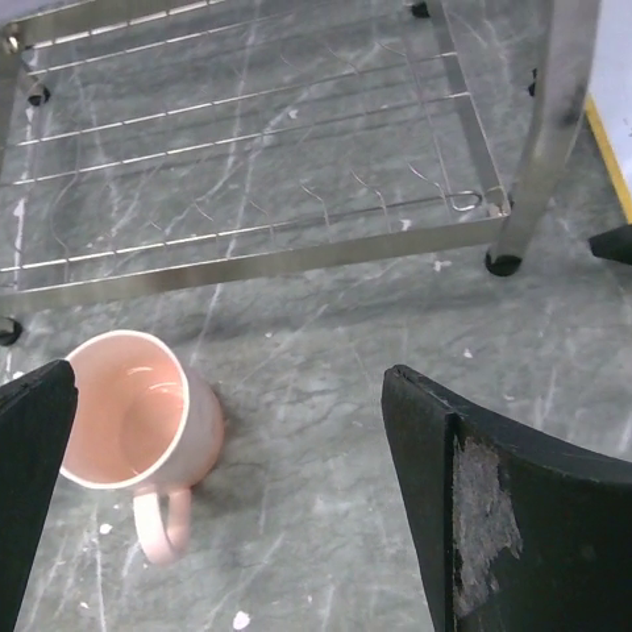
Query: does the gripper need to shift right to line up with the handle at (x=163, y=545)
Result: Nope
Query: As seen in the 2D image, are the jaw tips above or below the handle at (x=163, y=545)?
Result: Above
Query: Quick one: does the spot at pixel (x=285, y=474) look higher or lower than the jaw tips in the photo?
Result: Lower
